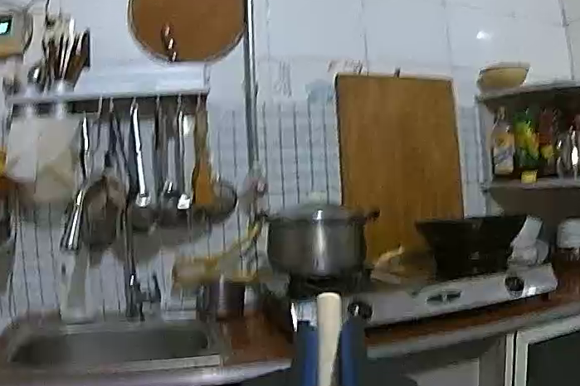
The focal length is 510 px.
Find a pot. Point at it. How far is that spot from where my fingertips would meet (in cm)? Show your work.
Where the fingertips would meet: pixel (328, 341), depth ≈ 12.9 cm
Pot: pixel (312, 237), depth ≈ 118.2 cm
Ahead = object depth − fingertip depth = 118.2 − 12.9 = 105.3 cm
Right of the fingertips ≈ -2.9 cm
Down from the fingertips ≈ 4.8 cm
Total distance = √(ahead² + right² + down²) = √(105.3² + (-2.9)² + 4.8²) = 105.4 cm
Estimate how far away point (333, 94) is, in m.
1.596
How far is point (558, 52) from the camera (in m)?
1.914
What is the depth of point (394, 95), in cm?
163.8
